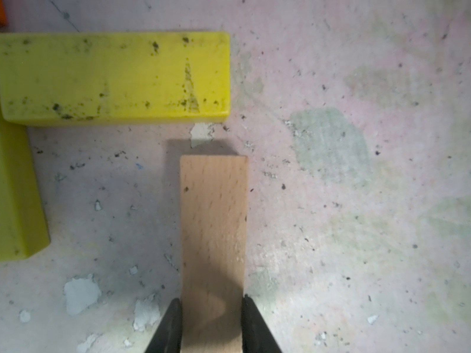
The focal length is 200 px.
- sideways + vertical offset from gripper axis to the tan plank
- right: 0mm / up: 47mm
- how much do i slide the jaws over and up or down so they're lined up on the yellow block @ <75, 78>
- left: 53mm / up: 89mm
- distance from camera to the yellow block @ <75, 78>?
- ~76mm
